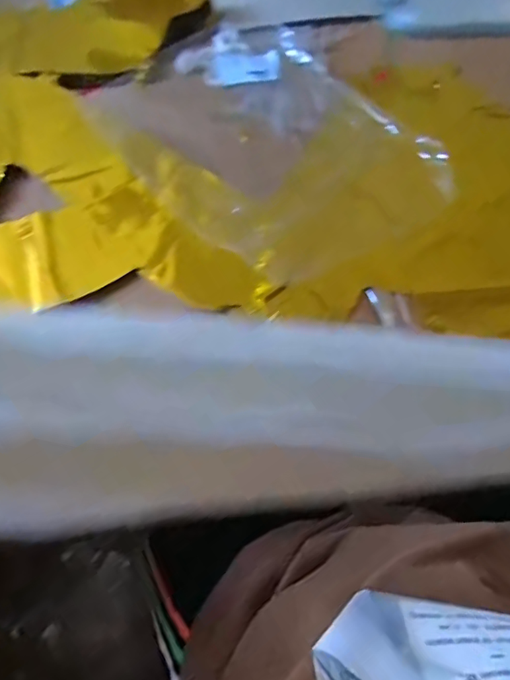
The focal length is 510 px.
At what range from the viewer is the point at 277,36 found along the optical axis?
55.0 centimetres

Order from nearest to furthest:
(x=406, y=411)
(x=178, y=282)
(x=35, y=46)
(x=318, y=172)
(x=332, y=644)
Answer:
(x=406, y=411), (x=332, y=644), (x=178, y=282), (x=318, y=172), (x=35, y=46)

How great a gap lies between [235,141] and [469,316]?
267 mm

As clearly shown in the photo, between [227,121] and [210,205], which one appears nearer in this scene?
[210,205]

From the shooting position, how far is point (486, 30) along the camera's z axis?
624 mm

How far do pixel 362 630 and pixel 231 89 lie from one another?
484 millimetres

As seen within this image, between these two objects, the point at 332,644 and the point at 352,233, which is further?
the point at 352,233

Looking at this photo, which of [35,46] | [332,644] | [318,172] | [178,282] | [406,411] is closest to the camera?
[406,411]

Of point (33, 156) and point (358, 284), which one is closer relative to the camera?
point (358, 284)

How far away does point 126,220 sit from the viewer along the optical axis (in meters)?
0.429

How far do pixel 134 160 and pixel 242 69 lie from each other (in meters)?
0.167

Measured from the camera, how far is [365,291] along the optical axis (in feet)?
1.338

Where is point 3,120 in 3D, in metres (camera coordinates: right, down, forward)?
(-0.242, -0.211, 0.489)

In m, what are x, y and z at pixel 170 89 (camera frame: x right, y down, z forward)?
(-0.087, -0.257, 0.523)

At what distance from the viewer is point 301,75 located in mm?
523

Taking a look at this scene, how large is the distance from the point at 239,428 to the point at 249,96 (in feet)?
1.616

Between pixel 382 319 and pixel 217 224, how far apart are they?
155mm

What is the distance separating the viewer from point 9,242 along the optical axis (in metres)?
0.416

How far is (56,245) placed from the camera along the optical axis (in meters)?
0.418

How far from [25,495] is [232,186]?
0.390m

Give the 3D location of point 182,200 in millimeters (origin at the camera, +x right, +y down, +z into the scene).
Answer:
(-62, -119, 436)

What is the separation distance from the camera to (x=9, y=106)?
49.7cm

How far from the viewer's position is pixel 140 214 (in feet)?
1.413
